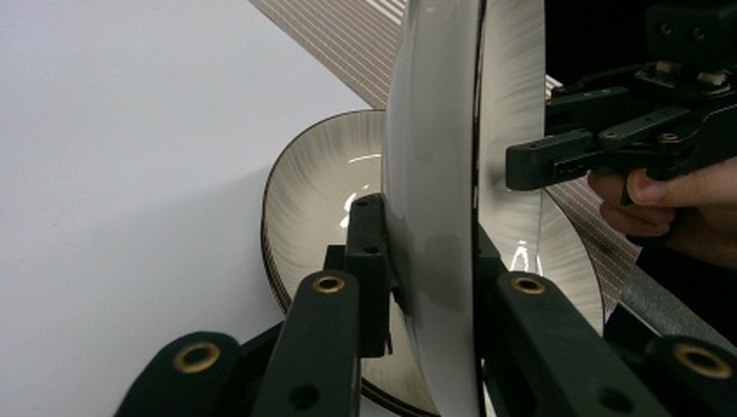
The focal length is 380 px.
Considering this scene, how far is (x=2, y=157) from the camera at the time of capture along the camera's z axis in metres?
0.185

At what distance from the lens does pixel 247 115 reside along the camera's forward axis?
0.853 ft

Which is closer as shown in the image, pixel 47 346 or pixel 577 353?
pixel 577 353

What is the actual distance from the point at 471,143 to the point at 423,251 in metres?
0.022

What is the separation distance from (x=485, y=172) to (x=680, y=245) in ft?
0.537

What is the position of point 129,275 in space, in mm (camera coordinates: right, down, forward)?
(-107, 30, 168)

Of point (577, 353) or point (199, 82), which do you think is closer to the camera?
point (577, 353)

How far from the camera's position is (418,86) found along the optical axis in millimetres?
68

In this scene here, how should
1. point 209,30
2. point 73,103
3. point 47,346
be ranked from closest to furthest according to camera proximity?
point 47,346 < point 73,103 < point 209,30

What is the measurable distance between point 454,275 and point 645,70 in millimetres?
215

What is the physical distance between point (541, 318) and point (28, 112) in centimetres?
26.9

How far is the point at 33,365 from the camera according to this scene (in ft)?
0.450

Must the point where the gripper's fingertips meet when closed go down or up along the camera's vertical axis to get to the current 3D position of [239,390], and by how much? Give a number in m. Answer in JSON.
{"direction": "down", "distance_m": 0.022}

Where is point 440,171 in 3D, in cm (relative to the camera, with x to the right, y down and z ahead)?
(1.3, -0.7, 6.8)

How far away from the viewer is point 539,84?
18.9 centimetres

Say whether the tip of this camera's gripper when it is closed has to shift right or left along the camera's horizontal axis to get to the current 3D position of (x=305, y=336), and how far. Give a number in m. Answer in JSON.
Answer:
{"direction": "left", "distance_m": 0.020}

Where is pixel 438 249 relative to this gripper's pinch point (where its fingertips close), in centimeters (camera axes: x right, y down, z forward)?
(0.4, 0.0, -4.2)

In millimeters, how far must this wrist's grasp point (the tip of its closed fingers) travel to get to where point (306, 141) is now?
105

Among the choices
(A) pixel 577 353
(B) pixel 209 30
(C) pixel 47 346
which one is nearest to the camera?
(A) pixel 577 353

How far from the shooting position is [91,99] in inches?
8.89

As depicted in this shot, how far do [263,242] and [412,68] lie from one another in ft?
0.360

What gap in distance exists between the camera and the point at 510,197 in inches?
8.00

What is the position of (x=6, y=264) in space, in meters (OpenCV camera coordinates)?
(-0.150, 0.023, 0.155)

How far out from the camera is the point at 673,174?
0.180 meters

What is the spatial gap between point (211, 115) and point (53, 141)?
0.280 feet

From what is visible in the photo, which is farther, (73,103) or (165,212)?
(73,103)

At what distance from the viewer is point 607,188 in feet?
0.758
